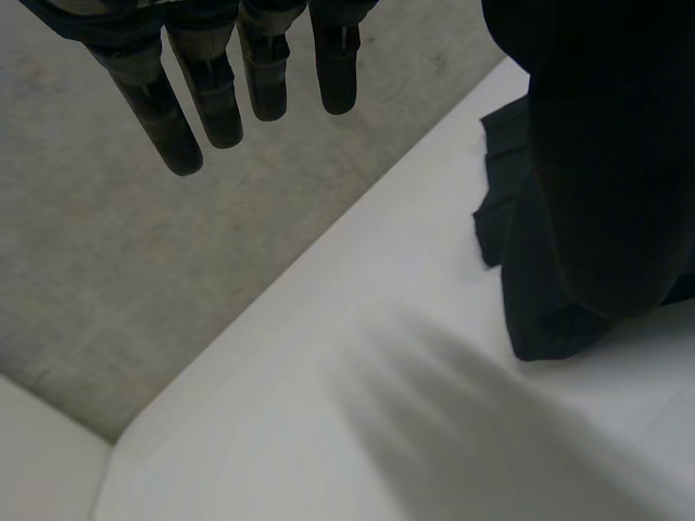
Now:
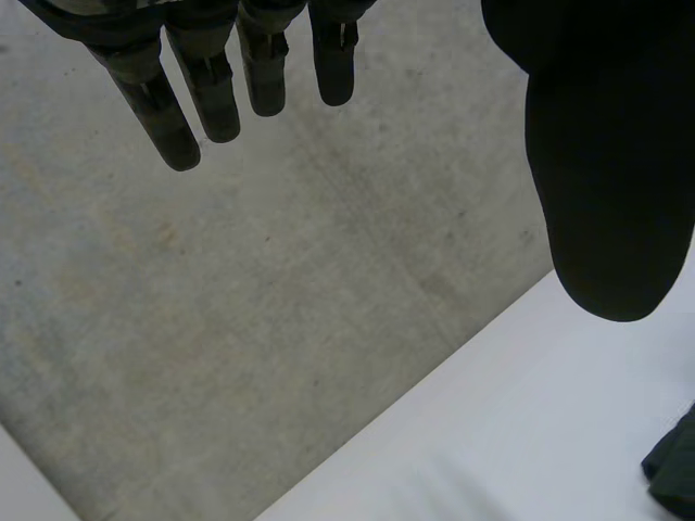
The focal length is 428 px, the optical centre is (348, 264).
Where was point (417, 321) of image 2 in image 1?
[333, 158]
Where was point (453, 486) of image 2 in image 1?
[371, 285]
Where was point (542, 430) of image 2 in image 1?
[449, 225]
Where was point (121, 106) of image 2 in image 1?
out of view
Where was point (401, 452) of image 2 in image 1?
[324, 274]
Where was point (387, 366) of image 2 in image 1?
[306, 205]
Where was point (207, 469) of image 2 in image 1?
[137, 321]
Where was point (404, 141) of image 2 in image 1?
out of view
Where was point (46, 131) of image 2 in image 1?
out of view
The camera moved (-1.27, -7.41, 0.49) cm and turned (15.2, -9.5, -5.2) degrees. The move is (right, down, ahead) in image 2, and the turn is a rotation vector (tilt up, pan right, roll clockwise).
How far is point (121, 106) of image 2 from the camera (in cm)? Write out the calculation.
Same point in image 1: out of view, so can't triangulate
Estimated depth ≈ 61.2 cm
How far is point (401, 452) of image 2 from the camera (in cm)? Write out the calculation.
Same point in image 1: (324, 274)
Lens distortion: small
Corrected for the turn = (324, 274) rotated by (-15.2, 9.5, 5.2) degrees = (390, 392)
Shift in y = 392 - 452 = -60 px
Pixels from centre = 392 - 264 = 128 px
Depth = (focal length × move down - pixels from centre × move ahead) / shift = (428 × (-7.41) - 128 × 0.49) / (-60) = (-3171.48 - 62.72) / (-60) = -3234.2 / (-60) = 53.9 cm
